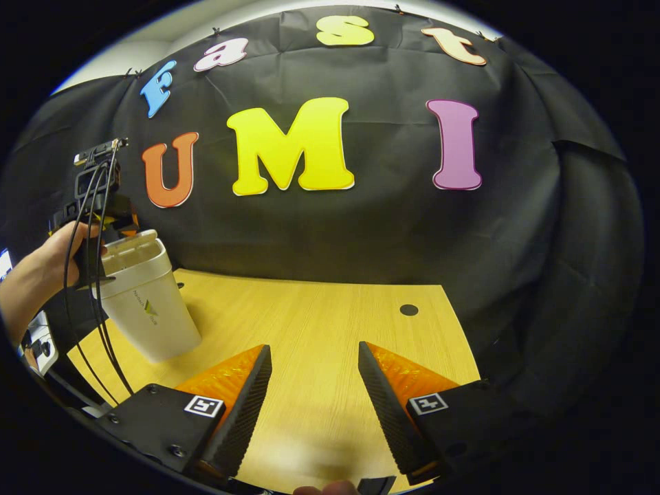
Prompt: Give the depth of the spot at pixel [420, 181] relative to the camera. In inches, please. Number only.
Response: 20.2

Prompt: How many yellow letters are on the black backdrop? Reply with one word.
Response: Two

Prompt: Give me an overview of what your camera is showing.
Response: A light wooden tabletop stands in front of a black fabric backdrop decorated with large colorful letters. On the left, a person's hand holds a dark device with cables next to a whitish bin. Your two gripper fingers, black with orange parts, reach in from the bottom.

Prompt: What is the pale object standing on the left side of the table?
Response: A whitish bin

